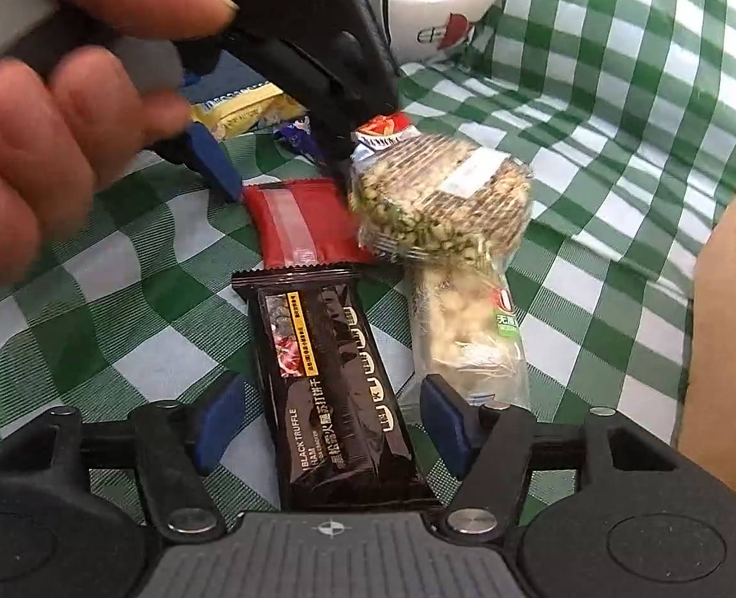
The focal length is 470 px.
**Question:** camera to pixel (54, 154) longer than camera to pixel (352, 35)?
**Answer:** No

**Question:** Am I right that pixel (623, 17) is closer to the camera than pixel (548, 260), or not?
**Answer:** No

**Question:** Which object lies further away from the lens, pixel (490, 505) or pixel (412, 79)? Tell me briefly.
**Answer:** Pixel (412, 79) is more distant.

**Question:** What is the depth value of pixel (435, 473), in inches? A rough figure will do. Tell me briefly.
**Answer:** About 6in.

